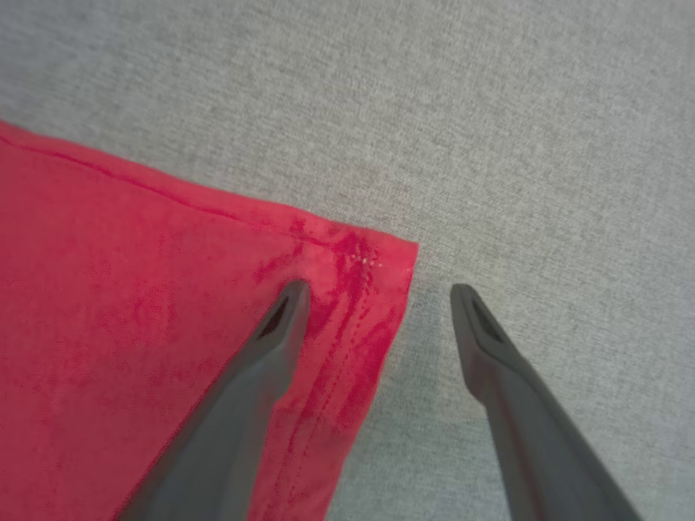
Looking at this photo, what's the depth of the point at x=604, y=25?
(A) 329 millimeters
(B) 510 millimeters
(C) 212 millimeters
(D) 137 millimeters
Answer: (D)
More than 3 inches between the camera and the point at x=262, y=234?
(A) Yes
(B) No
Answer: (A)
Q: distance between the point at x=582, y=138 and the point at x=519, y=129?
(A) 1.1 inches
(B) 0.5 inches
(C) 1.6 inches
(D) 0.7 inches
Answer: (A)
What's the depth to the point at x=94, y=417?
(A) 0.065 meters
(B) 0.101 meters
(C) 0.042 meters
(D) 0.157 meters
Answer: (B)
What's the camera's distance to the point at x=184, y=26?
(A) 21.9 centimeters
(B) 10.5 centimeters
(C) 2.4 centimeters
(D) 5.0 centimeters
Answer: (B)
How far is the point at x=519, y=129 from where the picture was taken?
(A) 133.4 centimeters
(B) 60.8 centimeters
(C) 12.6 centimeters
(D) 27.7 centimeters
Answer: (C)
